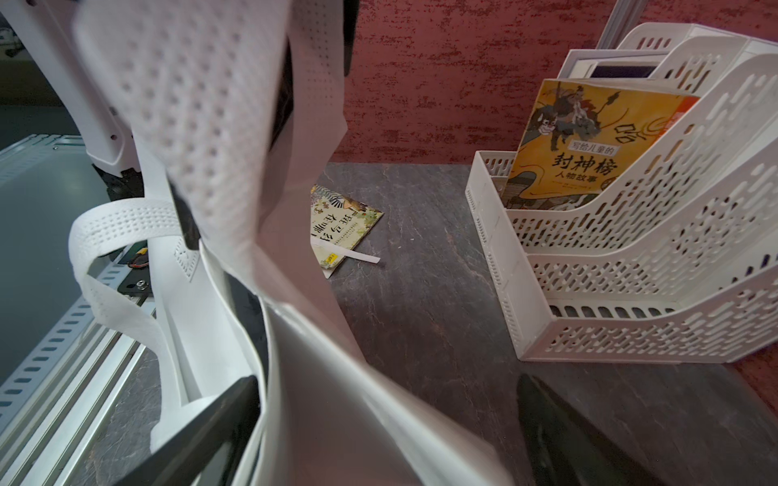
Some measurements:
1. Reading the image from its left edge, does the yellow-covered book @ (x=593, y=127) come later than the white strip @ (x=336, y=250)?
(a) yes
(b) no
a
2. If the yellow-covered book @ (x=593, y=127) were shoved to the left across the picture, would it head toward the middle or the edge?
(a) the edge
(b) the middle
b
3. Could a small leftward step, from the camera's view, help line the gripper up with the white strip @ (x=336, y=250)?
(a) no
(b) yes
b
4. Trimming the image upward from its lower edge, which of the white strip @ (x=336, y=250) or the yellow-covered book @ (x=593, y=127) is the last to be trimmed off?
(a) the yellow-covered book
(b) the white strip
a
